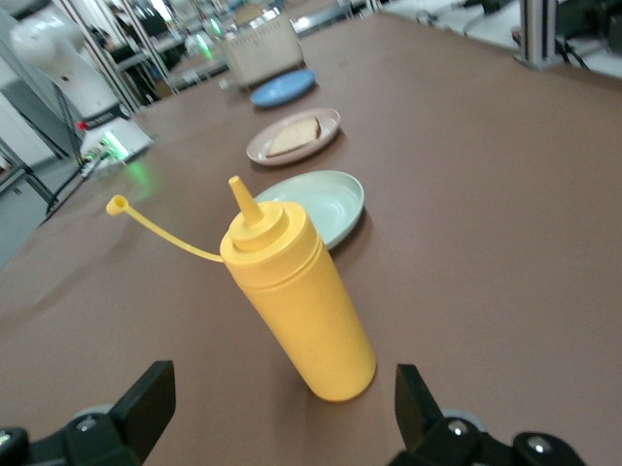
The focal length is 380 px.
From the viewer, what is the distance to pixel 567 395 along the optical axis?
0.835 ft

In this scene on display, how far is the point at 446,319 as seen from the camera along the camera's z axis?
33.3 centimetres

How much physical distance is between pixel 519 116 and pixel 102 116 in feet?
3.514

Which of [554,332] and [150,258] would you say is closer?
[554,332]

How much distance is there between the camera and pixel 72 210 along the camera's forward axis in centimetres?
95.5

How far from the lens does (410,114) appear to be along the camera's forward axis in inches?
26.97

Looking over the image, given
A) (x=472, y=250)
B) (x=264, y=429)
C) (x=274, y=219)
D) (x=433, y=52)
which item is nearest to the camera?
(x=274, y=219)

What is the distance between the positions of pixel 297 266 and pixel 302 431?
0.160 m

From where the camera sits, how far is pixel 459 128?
0.583 m

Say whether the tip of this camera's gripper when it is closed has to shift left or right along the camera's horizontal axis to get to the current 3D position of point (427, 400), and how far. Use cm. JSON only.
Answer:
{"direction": "right", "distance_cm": 4.7}

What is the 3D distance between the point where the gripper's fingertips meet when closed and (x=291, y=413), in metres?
0.179

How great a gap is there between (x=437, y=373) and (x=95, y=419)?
0.258 metres

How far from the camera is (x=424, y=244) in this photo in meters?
0.415

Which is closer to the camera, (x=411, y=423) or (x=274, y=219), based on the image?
(x=411, y=423)

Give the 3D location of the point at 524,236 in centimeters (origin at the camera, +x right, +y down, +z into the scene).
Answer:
(21.1, 0.2, 37.4)

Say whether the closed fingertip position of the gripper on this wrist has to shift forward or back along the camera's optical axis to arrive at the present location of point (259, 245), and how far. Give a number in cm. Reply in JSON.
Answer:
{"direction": "forward", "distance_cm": 5.6}

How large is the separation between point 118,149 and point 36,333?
69.7 centimetres

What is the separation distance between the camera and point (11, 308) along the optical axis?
65.4cm

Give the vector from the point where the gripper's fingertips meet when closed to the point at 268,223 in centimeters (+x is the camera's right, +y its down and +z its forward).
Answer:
(-1.6, -6.6, 5.8)

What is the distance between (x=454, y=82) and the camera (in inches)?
28.66

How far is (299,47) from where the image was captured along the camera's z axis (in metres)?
1.249

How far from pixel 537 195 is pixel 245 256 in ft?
1.140

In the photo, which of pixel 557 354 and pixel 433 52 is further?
pixel 433 52

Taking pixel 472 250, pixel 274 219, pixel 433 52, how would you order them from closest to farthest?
pixel 274 219 → pixel 472 250 → pixel 433 52

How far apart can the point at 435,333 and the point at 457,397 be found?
2.35 inches

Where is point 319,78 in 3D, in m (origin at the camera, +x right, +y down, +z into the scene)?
(0.017, -0.454, 1.085)

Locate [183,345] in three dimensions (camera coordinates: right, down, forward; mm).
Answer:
(-149, 126, 428)
